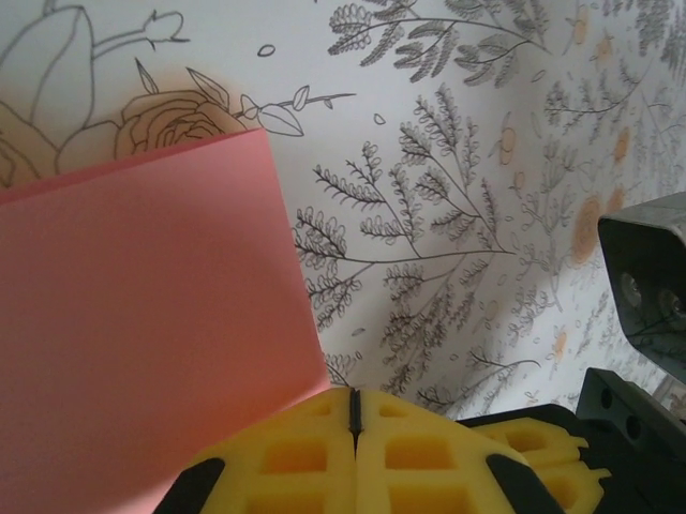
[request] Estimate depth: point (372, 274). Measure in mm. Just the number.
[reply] 123
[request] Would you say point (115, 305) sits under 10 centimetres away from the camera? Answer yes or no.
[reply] Yes
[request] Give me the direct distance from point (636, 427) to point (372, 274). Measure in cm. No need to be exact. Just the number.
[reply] 9
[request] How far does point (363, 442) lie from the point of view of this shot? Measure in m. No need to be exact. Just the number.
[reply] 0.07
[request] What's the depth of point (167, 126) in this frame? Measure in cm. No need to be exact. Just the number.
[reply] 8
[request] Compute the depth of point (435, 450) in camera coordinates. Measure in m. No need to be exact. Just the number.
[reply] 0.07
